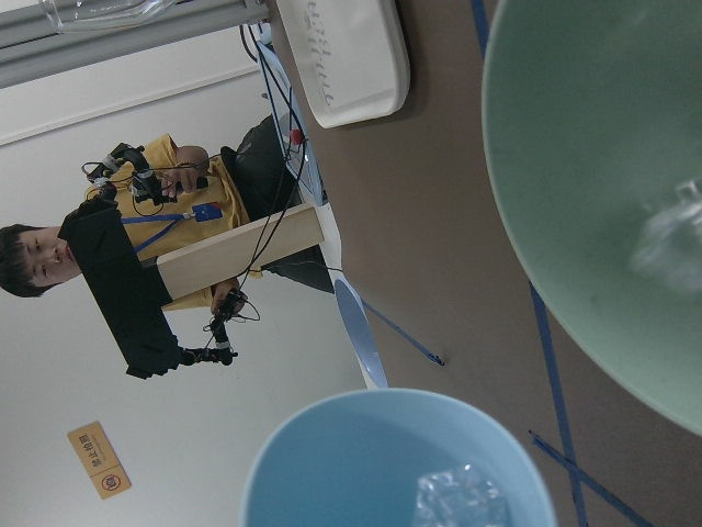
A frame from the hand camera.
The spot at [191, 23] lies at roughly 55 cm from the camera.
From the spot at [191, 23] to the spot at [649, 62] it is 51 cm.
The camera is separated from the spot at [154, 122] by 229 cm.
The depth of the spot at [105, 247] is 113 cm.
